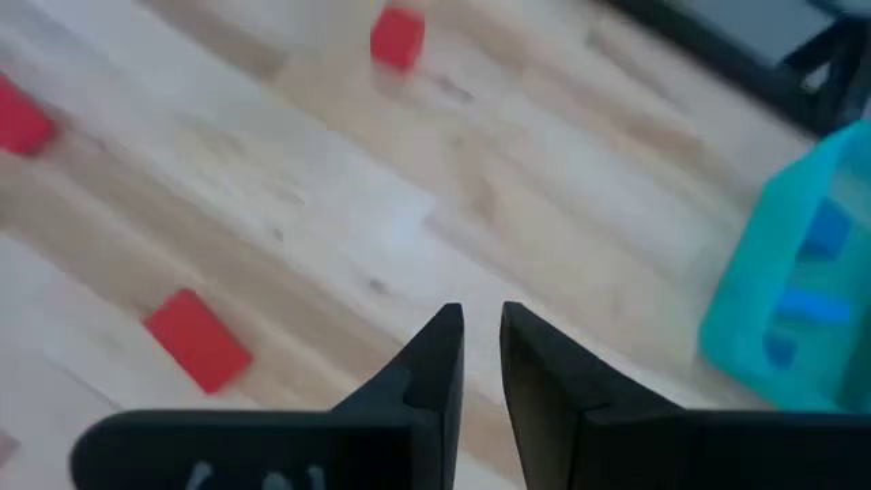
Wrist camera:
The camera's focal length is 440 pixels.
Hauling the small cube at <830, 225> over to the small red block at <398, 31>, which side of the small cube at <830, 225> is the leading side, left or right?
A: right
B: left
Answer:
B
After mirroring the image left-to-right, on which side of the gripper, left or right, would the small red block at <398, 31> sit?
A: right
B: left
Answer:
A
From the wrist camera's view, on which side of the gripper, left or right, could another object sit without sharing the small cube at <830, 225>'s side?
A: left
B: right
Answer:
A
